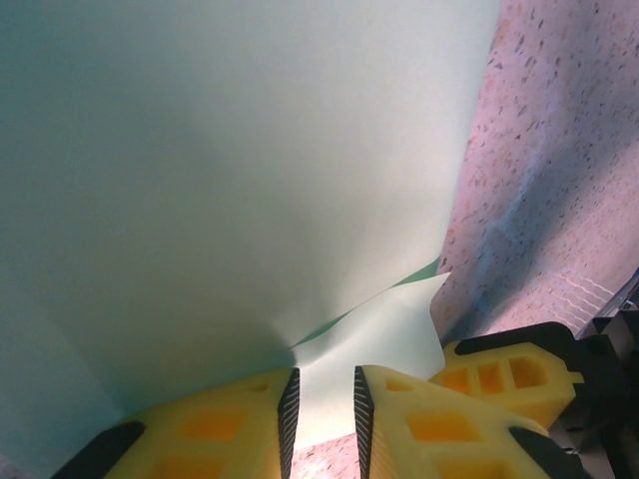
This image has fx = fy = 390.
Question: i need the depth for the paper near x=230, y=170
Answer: 5.6 centimeters

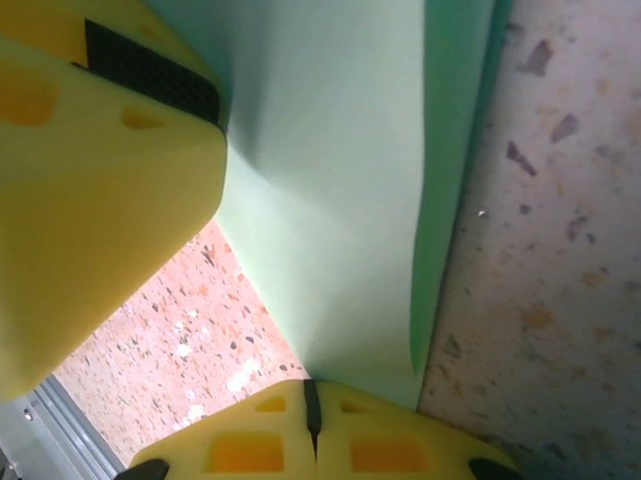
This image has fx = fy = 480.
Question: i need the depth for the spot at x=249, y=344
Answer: 10.5 centimeters

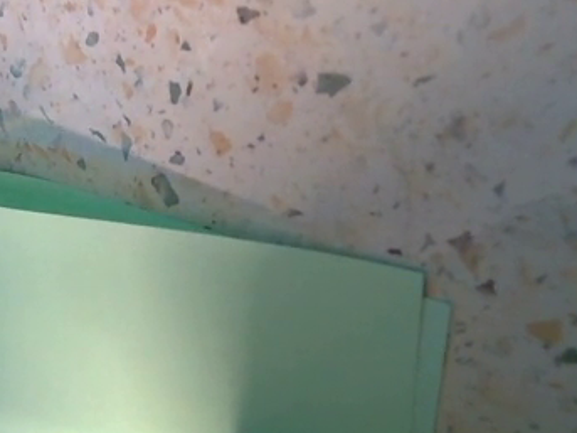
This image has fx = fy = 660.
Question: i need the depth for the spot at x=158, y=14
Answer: 7.5 centimeters

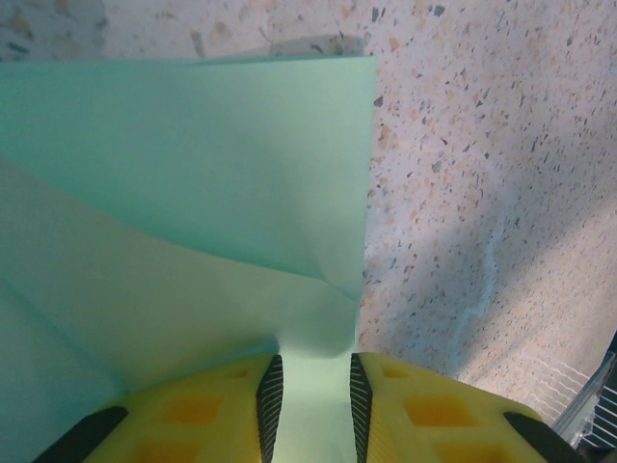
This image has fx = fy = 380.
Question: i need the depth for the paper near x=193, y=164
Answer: 6.3 centimeters

